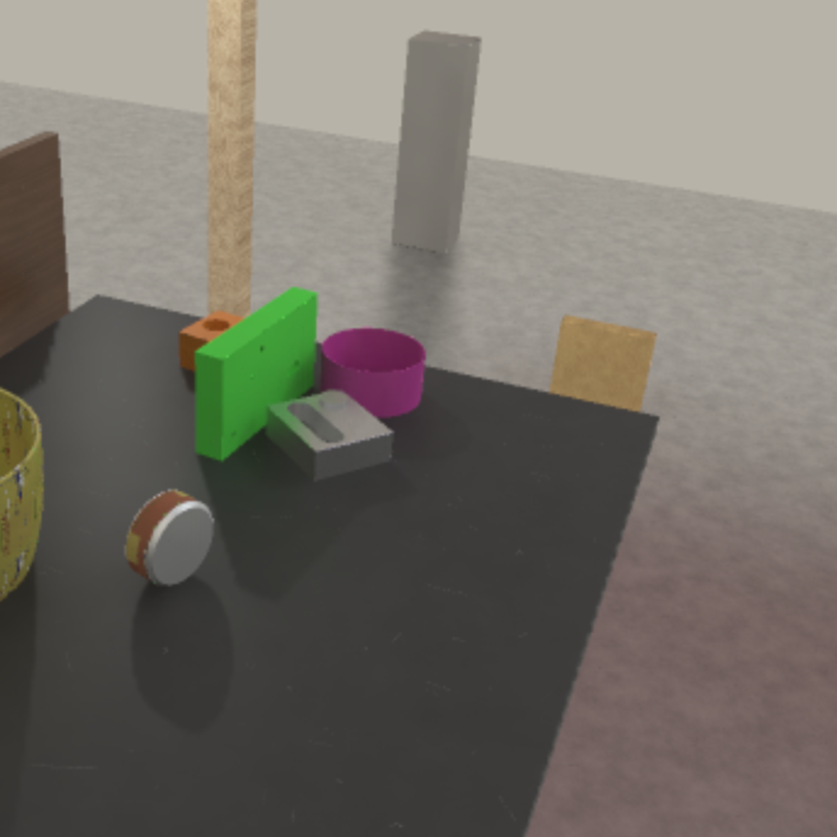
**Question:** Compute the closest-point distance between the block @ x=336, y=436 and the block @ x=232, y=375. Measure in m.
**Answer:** 0.011 m

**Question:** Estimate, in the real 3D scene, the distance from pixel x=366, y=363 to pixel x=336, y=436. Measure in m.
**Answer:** 0.224 m

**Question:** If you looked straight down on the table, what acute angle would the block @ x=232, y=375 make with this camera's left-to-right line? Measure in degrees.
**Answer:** 67 degrees

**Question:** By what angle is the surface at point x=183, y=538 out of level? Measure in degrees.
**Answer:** 90 degrees

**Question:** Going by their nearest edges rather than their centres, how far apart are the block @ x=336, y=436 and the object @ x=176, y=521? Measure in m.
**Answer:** 0.181 m

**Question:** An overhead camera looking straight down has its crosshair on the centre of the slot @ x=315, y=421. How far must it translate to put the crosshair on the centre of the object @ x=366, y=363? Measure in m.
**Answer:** 0.161 m

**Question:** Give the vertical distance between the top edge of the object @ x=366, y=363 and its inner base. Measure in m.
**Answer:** 0.055 m

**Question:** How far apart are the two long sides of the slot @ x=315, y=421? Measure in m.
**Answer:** 0.029 m

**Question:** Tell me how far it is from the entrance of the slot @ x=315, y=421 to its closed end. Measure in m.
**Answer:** 0.025 m

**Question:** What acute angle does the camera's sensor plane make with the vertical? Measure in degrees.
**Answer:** 28 degrees

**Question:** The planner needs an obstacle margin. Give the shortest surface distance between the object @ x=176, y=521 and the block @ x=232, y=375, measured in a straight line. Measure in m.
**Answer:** 0.173 m

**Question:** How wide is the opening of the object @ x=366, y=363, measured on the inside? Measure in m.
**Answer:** 0.123 m

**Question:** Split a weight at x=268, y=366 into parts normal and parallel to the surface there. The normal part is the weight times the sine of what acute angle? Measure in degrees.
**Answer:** 0 degrees

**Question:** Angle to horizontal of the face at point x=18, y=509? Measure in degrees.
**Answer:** 87 degrees

